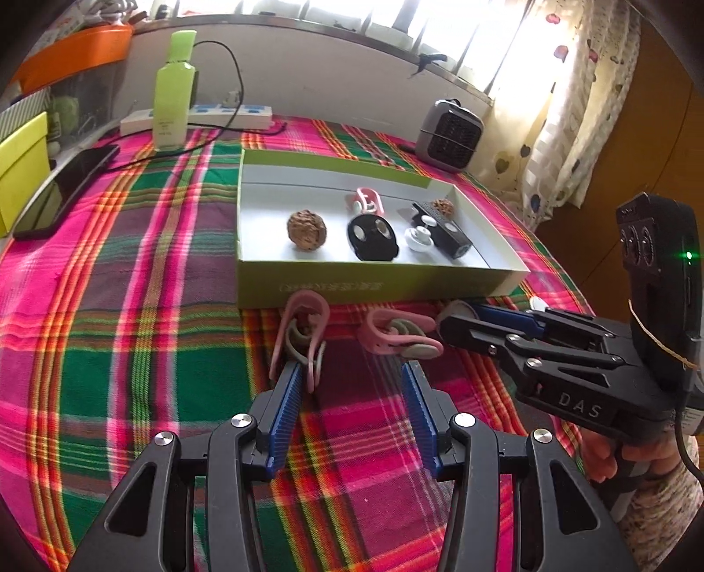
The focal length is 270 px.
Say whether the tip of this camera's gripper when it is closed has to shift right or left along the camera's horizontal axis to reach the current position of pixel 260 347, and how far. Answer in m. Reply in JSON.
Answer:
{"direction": "left", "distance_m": 0.046}

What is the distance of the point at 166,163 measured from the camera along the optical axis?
214 millimetres

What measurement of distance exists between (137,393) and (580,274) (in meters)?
1.239

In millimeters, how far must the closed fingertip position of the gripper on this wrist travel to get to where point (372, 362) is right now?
18

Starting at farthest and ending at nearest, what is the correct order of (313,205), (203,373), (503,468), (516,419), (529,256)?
1. (529,256)
2. (313,205)
3. (516,419)
4. (203,373)
5. (503,468)

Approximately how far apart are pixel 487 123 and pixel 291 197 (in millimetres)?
736

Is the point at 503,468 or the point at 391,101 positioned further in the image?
the point at 391,101

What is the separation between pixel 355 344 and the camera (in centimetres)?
14.9

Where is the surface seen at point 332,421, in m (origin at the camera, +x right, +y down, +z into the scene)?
(-0.009, 0.057, 0.118)

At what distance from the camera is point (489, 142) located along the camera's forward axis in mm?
624

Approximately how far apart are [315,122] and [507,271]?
44.4 centimetres

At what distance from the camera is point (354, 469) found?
0.105 m

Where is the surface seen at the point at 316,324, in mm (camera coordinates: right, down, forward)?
(-17, 12, 131)

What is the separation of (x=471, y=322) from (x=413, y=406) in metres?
0.072

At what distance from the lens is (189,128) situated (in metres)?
0.287

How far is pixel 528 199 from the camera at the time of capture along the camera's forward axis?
0.557m

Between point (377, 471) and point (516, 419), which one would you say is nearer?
point (377, 471)

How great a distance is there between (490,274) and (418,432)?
5.81 inches

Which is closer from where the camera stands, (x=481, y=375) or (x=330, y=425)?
(x=330, y=425)

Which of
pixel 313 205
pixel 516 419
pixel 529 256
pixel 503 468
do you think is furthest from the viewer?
pixel 529 256

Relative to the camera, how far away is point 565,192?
2.412 feet

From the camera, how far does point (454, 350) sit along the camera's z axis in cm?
16.9

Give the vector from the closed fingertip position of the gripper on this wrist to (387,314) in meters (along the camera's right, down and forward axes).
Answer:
(0.020, -0.026, 0.018)

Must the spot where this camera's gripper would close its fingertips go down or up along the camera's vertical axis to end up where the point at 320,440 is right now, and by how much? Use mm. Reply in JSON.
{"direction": "down", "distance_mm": 29}

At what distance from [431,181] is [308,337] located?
9.55 inches

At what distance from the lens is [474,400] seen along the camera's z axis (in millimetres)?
148

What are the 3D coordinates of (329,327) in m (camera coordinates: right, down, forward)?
(-0.013, 0.016, 0.151)
